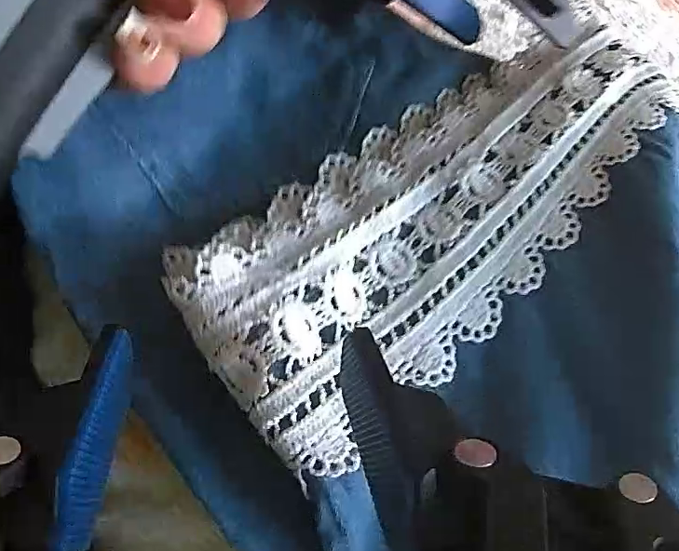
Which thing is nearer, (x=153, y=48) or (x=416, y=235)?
(x=153, y=48)

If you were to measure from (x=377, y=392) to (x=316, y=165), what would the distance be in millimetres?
109

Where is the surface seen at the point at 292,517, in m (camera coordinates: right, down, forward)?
(-0.011, 0.069, 0.151)

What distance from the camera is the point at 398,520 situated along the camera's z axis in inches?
3.05

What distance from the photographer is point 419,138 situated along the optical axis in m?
0.184

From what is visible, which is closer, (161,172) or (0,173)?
(0,173)

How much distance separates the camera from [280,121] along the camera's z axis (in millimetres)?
200

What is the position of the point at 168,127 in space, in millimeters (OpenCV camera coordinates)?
(-60, -52, 189)

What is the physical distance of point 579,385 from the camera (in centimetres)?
16.6

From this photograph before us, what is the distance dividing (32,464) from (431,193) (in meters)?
0.141

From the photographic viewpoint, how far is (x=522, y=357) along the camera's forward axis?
0.556 ft

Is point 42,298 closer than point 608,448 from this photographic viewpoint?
No

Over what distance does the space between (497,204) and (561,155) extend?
3.0 centimetres

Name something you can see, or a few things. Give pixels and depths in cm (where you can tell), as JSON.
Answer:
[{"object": "white lace hem", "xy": [427, 230]}, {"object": "blue denim pants", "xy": [566, 361], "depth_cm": 16.9}]

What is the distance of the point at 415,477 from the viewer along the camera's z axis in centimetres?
7.8

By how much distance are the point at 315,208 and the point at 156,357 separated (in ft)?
0.220

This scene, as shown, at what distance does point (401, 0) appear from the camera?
0.194m

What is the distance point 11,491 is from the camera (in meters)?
0.064
